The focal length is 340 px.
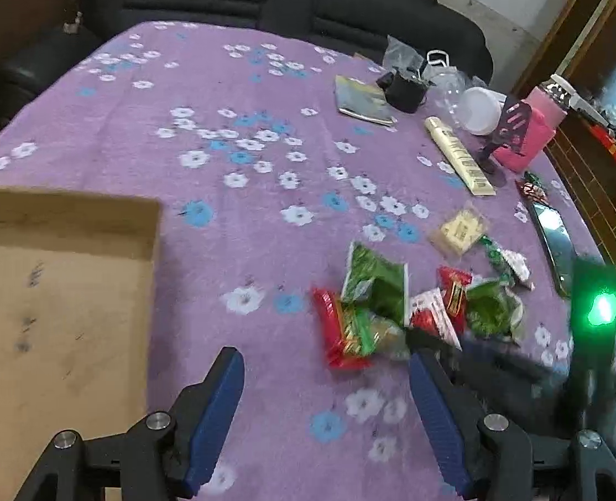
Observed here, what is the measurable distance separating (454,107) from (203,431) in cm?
55.3

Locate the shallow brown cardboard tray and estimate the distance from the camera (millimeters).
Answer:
[55, 216], 202 millimeters

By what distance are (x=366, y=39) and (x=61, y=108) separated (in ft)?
4.012

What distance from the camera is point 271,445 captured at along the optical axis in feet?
0.576

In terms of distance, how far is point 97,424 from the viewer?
149mm

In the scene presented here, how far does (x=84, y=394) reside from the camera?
15.6 centimetres

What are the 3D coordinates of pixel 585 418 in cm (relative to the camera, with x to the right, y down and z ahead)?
(12.3, 7.4, 9.9)

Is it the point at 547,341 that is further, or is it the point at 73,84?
the point at 73,84

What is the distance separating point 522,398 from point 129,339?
22.2 centimetres

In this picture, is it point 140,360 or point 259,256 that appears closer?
point 140,360

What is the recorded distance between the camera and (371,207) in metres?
0.318

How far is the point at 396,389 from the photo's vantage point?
0.713 ft

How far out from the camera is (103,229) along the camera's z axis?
21.9 cm

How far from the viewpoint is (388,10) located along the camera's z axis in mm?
1107

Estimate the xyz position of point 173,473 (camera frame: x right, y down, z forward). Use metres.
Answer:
(-0.031, 0.049, 0.060)

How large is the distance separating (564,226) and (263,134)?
442 millimetres

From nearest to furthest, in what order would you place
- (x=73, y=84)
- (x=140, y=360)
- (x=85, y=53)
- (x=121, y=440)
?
(x=121, y=440)
(x=140, y=360)
(x=73, y=84)
(x=85, y=53)

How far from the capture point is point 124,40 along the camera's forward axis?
41.4cm
